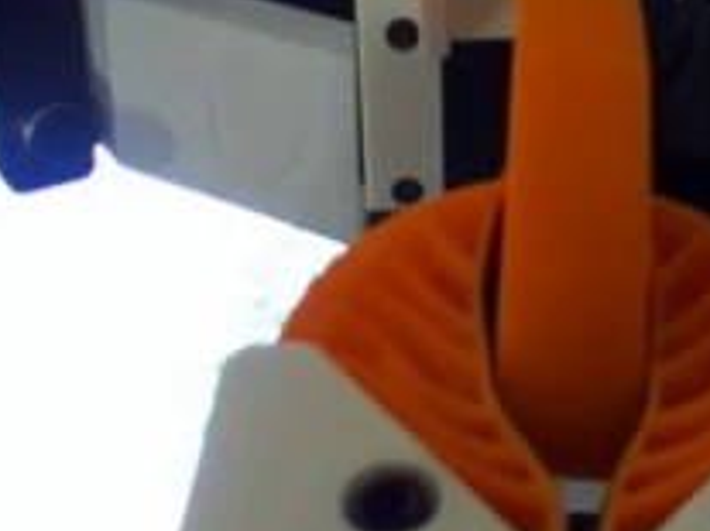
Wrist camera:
Can you tell how far the surface at (293, 203) is from the camera?
32.9 cm
How far from the surface at (389, 316) is the surface at (118, 138)?
22.2 cm
Please report the distance between the lens and the surface at (128, 248).
307.2 cm
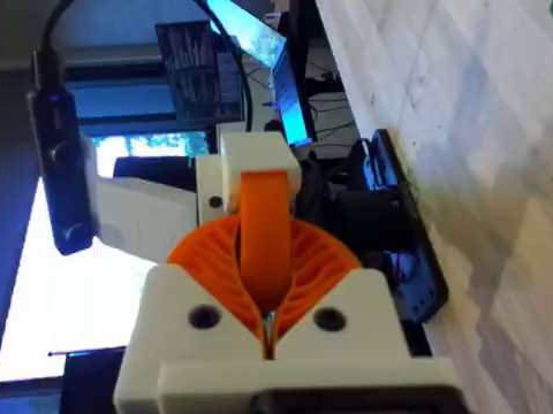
Can you tell how far the surface at (47, 373) is from the camera?
228.1 cm
How far from the surface at (52, 349) is the surface at (505, 125)?
267.3 cm
Please report the distance between the lens and the surface at (392, 223).
39.8 cm
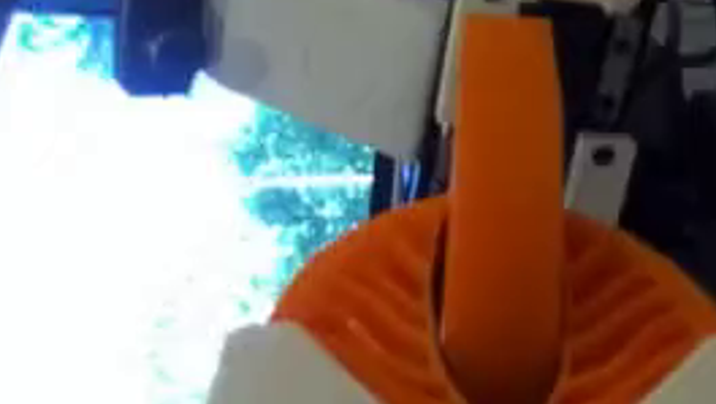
Can you tell how far the surface at (161, 250) is from the camera?
302.7 cm
How far from the surface at (161, 250) is the surface at (145, 250)?
4.6 cm
Please report the distance between the lens and the surface at (288, 166).
325.2 cm
